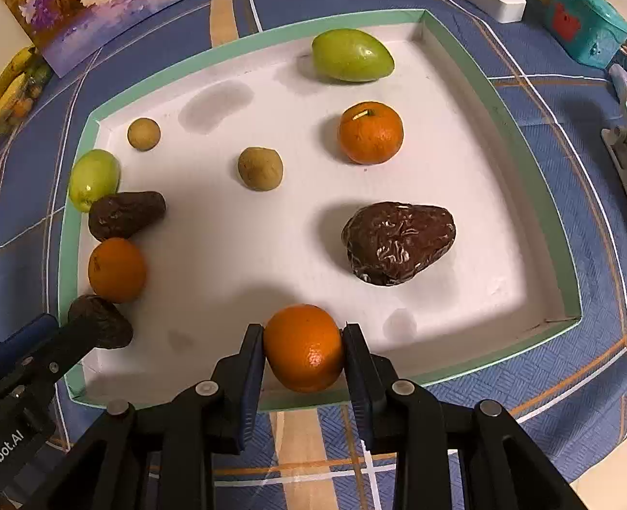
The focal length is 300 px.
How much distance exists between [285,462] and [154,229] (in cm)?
15.8

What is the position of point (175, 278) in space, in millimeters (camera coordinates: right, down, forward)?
(-81, 14, 161)

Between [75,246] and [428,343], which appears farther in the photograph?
[75,246]

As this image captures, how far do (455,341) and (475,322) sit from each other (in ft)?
0.05

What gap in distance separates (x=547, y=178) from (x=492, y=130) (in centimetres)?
5.0

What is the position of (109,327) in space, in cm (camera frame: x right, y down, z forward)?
(-11.5, 4.1, 13.5)

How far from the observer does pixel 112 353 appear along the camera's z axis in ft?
0.51

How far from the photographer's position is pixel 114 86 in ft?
0.73

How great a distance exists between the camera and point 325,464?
0.12 m

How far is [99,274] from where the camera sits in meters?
0.14

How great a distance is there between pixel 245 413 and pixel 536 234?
16.1 centimetres

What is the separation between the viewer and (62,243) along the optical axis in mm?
151

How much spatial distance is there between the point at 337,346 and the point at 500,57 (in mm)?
253

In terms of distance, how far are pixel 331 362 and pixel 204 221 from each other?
0.11m

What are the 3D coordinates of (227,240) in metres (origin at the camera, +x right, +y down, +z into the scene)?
(-0.048, -0.008, 0.161)

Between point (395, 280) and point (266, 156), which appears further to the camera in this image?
point (266, 156)

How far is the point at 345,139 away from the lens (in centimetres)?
14.3

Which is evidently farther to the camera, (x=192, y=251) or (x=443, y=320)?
(x=192, y=251)

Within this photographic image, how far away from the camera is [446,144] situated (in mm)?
156

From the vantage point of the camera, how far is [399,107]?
0.548 feet

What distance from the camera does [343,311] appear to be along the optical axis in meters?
0.14
